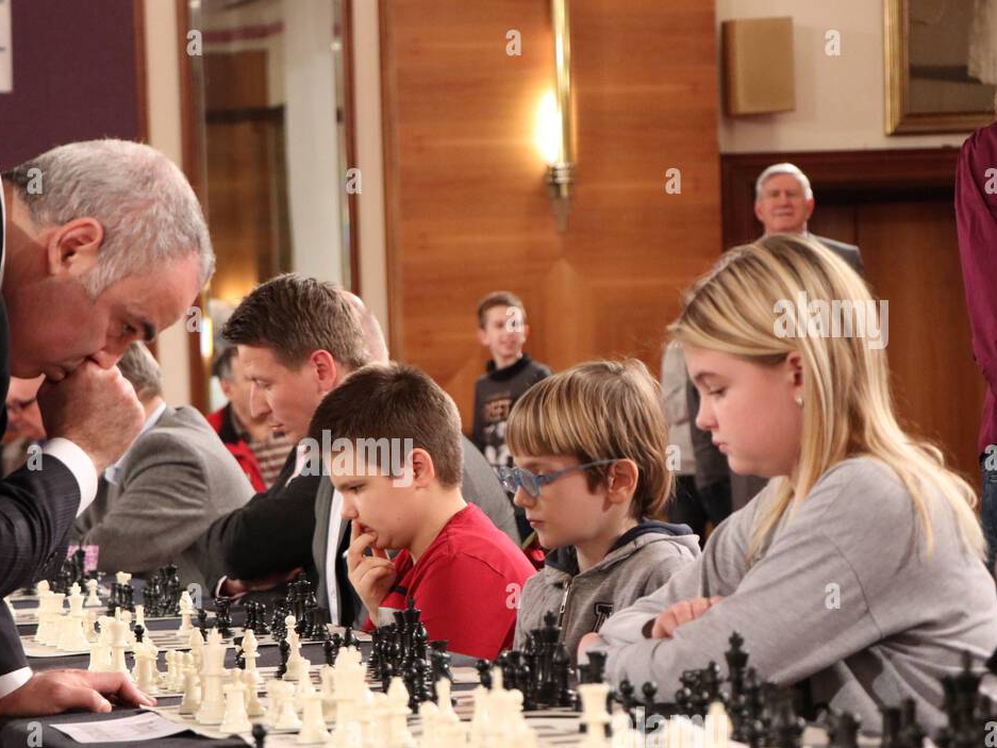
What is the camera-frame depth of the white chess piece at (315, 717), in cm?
274.6
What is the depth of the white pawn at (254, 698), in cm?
287.0
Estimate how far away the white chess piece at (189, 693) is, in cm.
290.6
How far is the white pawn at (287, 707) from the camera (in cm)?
283.6
